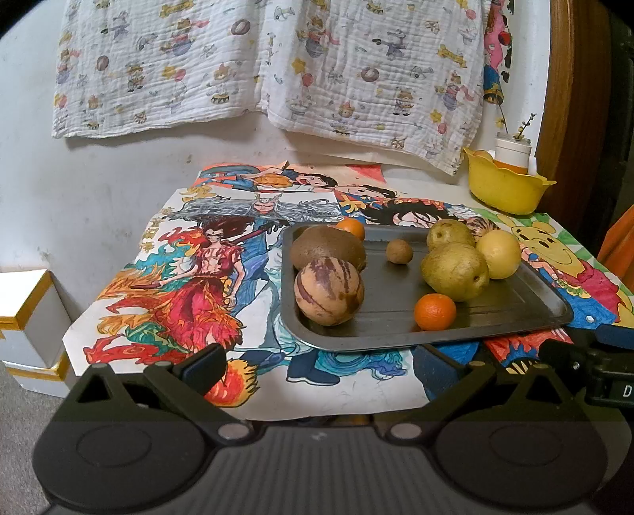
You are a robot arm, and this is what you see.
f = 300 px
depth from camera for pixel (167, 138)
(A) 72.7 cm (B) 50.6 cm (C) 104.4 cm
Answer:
B
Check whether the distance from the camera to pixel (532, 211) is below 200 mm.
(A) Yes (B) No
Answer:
B
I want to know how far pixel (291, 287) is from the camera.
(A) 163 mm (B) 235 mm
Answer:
B
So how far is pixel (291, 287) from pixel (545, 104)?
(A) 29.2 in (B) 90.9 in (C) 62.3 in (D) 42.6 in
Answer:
A
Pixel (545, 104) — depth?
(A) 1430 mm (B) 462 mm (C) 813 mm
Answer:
B
